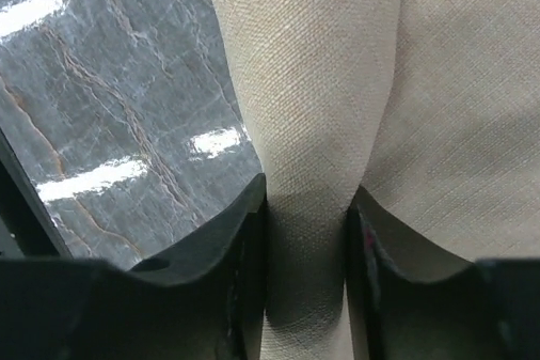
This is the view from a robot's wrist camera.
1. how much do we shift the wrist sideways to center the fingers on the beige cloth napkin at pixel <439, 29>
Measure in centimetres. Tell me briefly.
From here, 4.2 centimetres to the right.
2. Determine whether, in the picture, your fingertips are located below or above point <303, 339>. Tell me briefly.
In the picture, the fingertips are above point <303, 339>.
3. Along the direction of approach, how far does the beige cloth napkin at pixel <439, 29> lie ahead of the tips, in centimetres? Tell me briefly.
The beige cloth napkin at pixel <439, 29> is 2.7 centimetres ahead.
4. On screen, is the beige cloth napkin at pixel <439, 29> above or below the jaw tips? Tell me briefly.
The beige cloth napkin at pixel <439, 29> appears above the jaw tips in the picture.
